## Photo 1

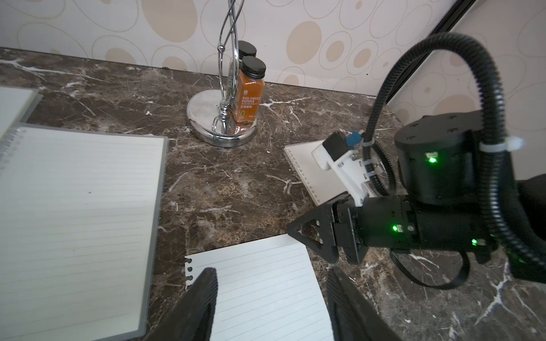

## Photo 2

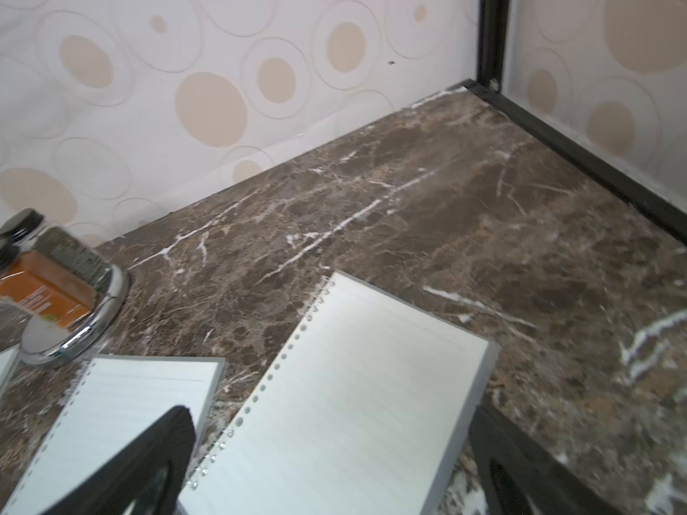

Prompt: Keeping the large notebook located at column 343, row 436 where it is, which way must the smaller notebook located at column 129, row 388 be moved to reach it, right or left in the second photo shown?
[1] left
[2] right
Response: 2

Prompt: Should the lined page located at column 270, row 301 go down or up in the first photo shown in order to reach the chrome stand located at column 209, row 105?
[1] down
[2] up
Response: 2

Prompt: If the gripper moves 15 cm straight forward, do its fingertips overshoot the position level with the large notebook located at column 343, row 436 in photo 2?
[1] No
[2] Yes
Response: 2

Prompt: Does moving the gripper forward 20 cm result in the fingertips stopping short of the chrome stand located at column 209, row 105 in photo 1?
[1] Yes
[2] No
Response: 1

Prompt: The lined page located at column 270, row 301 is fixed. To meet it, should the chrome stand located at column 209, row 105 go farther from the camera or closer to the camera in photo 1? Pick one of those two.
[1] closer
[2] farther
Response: 1

